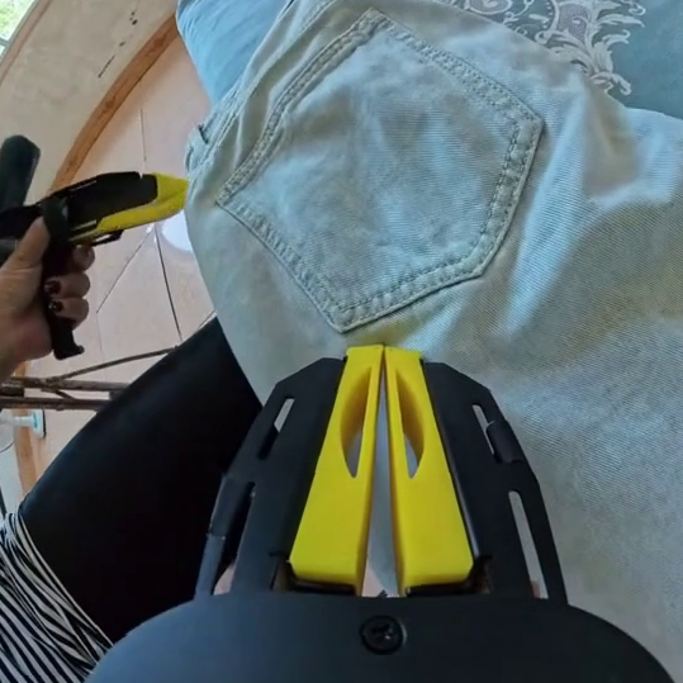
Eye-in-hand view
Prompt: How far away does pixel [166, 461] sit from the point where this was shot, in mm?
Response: 303

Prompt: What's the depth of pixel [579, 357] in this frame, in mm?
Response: 192

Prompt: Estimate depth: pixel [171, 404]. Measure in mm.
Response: 319

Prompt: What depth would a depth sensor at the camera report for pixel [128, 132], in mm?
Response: 2521

